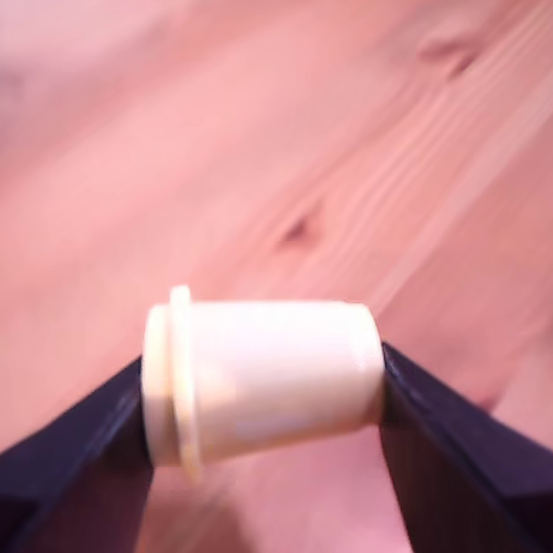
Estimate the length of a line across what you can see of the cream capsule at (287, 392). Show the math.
True size: about 4.2 cm
Edges: (142, 380), (382, 401)
Size in pixels = sqrt((382 - 142)^2 + (401 - 380)^2) = 241 px
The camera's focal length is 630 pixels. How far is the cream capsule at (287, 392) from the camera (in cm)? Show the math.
Depth = focal length * true size / size in pixels = 630 * 4.2 / 241 = 11.0 cm
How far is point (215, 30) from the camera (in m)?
0.329
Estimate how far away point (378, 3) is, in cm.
35.4
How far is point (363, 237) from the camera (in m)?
0.244
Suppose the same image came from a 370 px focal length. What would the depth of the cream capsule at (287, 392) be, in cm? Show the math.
Depth = focal length * true size / size in pixels = 370 * 4.2 / 241 = 6.4 cm
